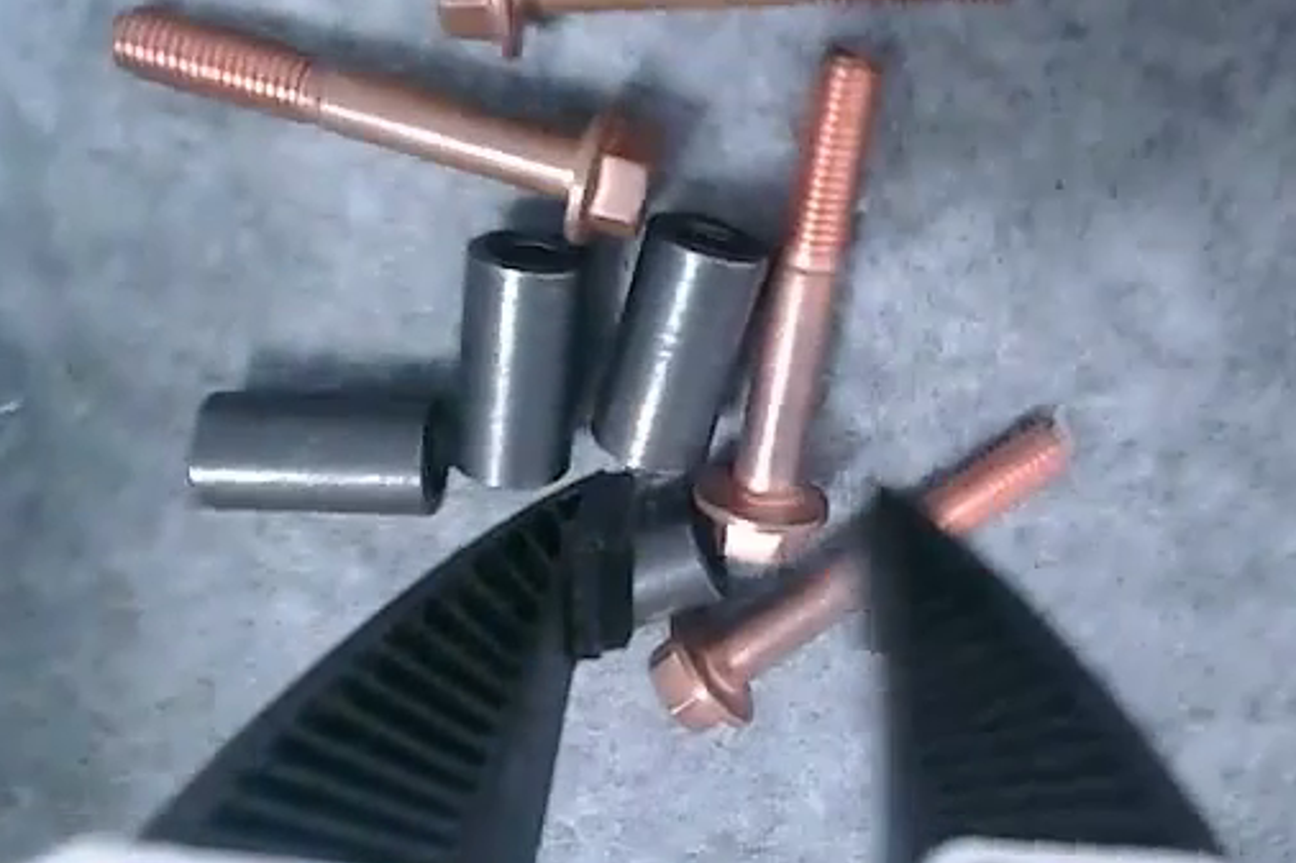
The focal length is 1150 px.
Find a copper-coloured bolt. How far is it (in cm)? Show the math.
Location: (595, 170)
Endpoints: (124, 68), (646, 189)
Span in pixels = √((646 − 124)² + (189 − 68)²) = 536 px
Real span ≈ 7.3 cm
Depth = focal length × real span / span in pixels = 1150 × 7.3 / 536 = 15.7 cm
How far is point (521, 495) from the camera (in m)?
0.186
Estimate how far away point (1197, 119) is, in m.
0.164
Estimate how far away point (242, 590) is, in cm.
19.4
